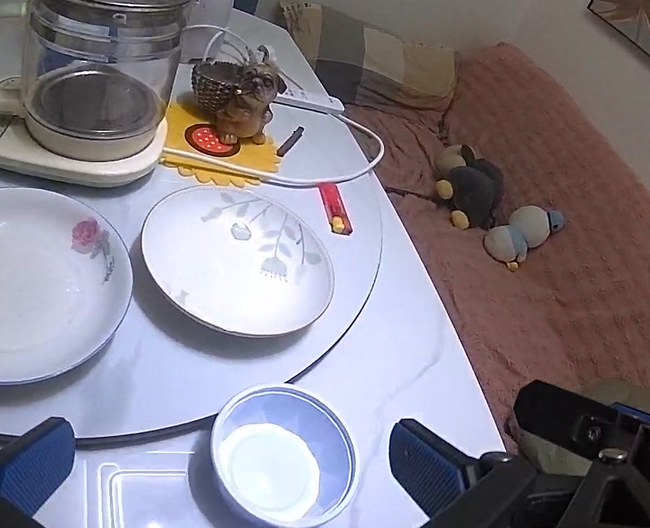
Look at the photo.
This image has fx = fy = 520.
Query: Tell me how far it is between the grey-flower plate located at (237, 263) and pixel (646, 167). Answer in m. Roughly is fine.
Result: 1.56 meters.
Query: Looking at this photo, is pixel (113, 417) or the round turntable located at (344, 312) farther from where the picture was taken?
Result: The round turntable located at (344, 312).
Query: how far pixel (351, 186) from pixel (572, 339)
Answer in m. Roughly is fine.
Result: 1.02 meters.
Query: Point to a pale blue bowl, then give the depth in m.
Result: (282, 464), 0.41 meters
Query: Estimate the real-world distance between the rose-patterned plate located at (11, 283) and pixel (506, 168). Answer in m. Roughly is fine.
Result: 1.66 meters.
